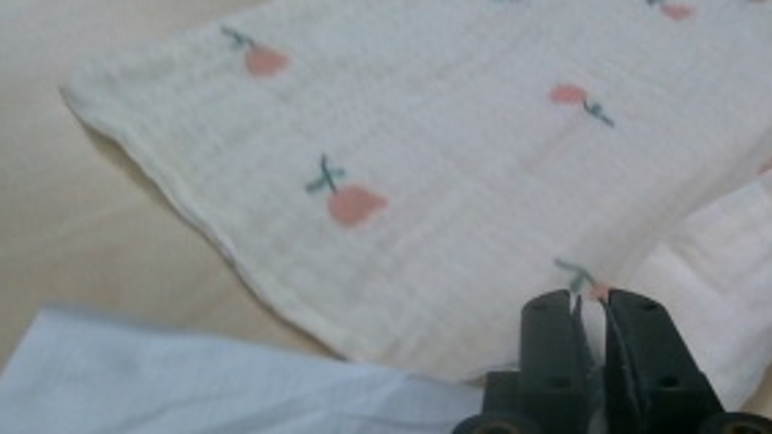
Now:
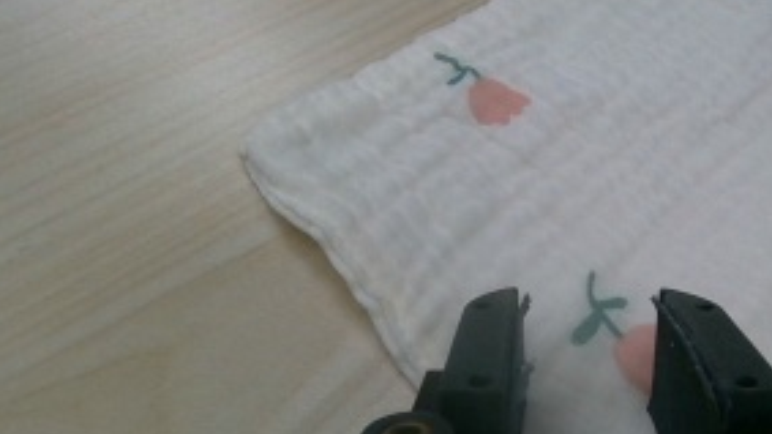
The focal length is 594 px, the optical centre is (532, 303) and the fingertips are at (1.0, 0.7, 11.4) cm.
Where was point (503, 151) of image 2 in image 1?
[267, 92]
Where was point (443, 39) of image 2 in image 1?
[230, 21]
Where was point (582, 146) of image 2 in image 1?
[327, 89]
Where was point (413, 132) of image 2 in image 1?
[199, 78]
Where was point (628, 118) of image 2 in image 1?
[363, 74]
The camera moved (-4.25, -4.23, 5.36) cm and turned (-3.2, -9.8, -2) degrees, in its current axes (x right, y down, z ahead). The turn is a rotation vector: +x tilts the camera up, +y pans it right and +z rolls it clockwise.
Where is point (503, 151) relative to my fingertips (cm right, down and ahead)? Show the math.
In image 1: (267, 92)
Lens distortion: small
With the camera's turn undone = (267, 92) rotated by (3.2, 9.8, 2) degrees = (385, 60)
Shift in x = 385 - 503 = -118 px
Pixels from centre = 385 - 532 = -147 px
Depth = (focal length * move right - pixels from centre * move ahead) / shift = (594 * (-4.25) - (-147) * 5.36) / (-118) = (-2524.5 - (-787.92)) / (-118) = -1736.58 / (-118) = 14.7 cm
Right of the camera = (x - centre x) * depth / focal length = (503 - 532) * 14.7 / 594 = -0.7 cm
Down from the camera = (y - centre y) * depth / focal length = (151 - 303) * 14.7 / 594 = -3.8 cm
From the fingertips = (right, down, depth) - fingertips = (-0.7, -3.8, 14.7) - (1.0, 0.7, 11.4) = (-1.7, -4.5, 3.3) cm
If I closed now, would that point be between the fingertips? no
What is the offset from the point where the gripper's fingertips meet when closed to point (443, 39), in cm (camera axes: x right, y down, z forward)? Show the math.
In image 1: (230, 21)
Lens distortion: small
With the camera's turn undone = (230, 21) rotated by (3.2, 9.8, 2) degrees = (352, -8)
Shift in x = 352 - 443 = -91 px
Pixels from centre = 352 - 532 = -180 px
Depth = (focal length * move right - pixels from centre * move ahead) / shift = (594 * (-4.25) - (-180) * 5.36) / (-91) = (-2524.5 - (-964.8)) / (-91) = -1559.7 / (-91) = 17.1 cm
Right of the camera = (x - centre x) * depth / focal length = (443 - 532) * 17.1 / 594 = -2.6 cm
Down from the camera = (y - centre y) * depth / focal length = (39 - 303) * 17.1 / 594 = -7.6 cm
From the fingertips = (right, down, depth) - fingertips = (-2.6, -7.6, 17.1) - (1.0, 0.7, 11.4) = (-3.6, -8.3, 5.7) cm
If I closed now, would that point be between the fingertips? no
